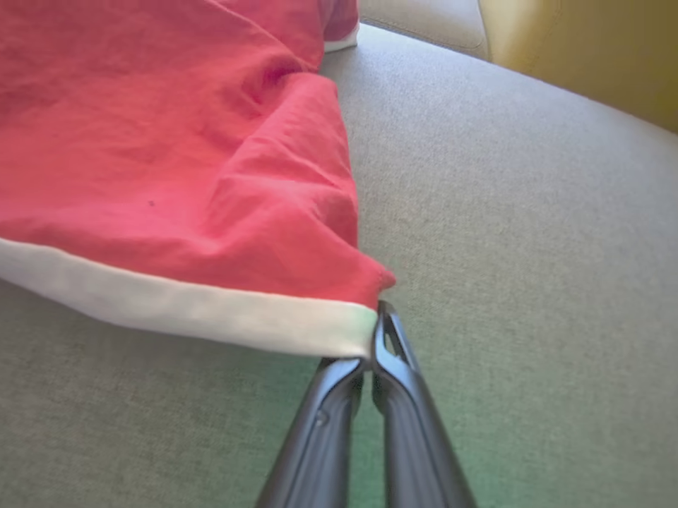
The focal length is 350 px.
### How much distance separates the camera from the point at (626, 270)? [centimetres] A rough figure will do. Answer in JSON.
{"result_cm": 20}

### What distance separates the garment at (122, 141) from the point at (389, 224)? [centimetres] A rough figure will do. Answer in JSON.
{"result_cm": 13}

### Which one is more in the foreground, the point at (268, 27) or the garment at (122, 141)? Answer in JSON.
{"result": "garment at (122, 141)"}

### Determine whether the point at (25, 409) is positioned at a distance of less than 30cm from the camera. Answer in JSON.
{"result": true}

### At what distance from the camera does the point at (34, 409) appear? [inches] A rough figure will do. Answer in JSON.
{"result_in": 5}

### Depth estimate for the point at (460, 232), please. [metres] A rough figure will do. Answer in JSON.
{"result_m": 0.19}

